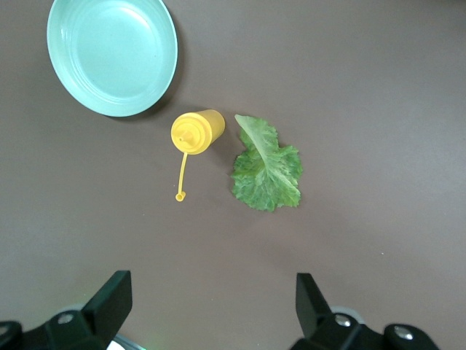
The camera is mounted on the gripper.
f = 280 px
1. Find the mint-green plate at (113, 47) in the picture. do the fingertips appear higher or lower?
lower
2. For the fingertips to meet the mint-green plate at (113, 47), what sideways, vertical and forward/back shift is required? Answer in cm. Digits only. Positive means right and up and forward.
[-17.3, +22.5, +29.7]
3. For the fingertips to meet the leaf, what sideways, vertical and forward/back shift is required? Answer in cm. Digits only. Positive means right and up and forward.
[+6.3, +2.8, +28.8]
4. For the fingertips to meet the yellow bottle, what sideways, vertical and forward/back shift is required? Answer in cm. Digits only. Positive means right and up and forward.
[-3.1, +9.3, +15.5]
